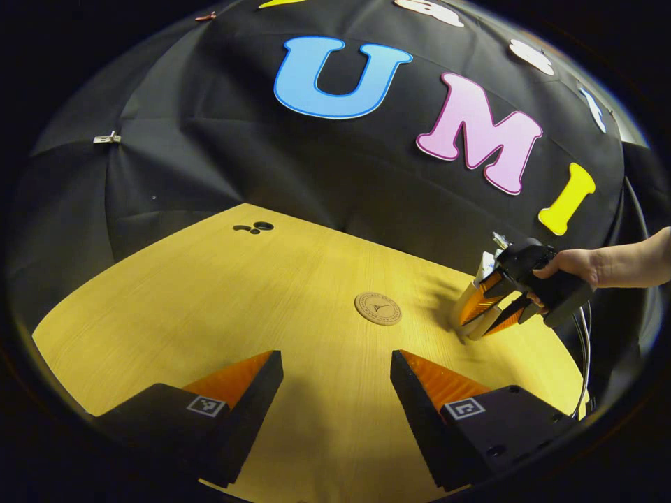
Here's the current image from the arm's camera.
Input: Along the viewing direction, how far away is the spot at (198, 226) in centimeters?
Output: 44.6 cm
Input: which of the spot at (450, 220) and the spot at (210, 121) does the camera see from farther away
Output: the spot at (450, 220)
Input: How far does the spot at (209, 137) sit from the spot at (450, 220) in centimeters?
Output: 71.1 cm
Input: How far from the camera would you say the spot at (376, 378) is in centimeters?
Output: 23.4 cm
